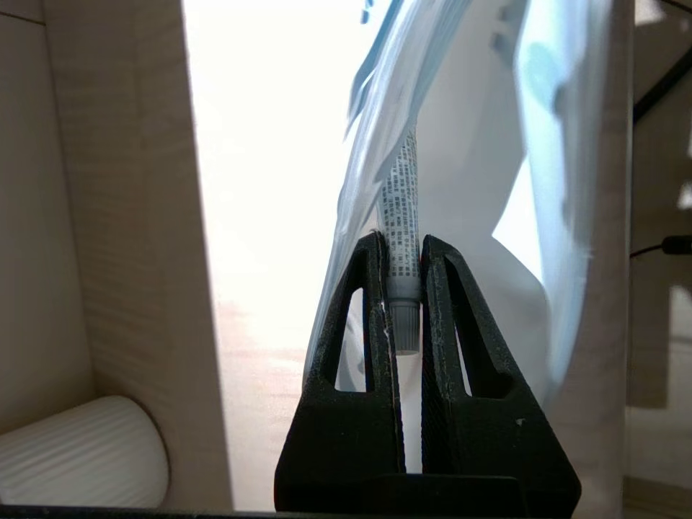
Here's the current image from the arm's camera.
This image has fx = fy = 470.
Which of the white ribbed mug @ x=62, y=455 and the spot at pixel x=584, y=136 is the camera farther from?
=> the white ribbed mug @ x=62, y=455
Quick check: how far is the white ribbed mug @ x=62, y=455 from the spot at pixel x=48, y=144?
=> 21.4cm
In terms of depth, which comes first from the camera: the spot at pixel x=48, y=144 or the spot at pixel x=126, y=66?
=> the spot at pixel x=126, y=66
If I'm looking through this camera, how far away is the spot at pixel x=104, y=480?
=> 29.2cm
